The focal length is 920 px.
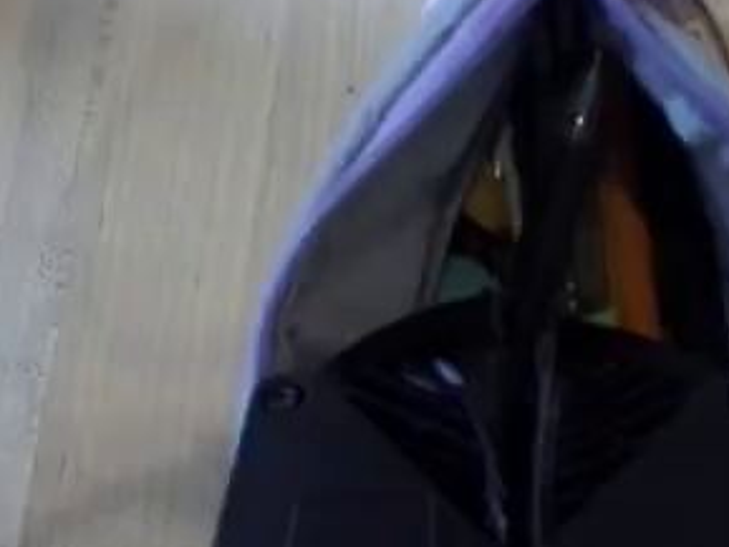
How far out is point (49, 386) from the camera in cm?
25.6

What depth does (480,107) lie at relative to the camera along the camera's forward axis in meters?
0.186

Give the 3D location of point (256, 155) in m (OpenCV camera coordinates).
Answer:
(-0.029, -0.033, 0.263)

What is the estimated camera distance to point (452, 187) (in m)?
0.189

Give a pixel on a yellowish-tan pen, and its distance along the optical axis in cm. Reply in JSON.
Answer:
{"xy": [626, 268], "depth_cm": 20.6}

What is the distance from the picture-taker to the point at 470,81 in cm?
18.4

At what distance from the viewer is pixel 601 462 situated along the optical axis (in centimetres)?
14.1

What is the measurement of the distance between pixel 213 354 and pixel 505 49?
0.118 meters

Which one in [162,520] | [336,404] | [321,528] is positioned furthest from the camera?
[162,520]

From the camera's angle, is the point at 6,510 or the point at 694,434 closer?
the point at 694,434

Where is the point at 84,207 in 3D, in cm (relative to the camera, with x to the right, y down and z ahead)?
(-7.4, -1.8, 26.3)

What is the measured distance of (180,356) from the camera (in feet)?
0.838

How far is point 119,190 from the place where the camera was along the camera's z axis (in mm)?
263

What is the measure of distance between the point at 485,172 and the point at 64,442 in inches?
5.31

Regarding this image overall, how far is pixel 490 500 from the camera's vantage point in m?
0.136

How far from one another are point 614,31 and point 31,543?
0.625 feet

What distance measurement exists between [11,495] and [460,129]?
15.3 centimetres

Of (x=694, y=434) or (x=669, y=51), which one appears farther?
(x=669, y=51)
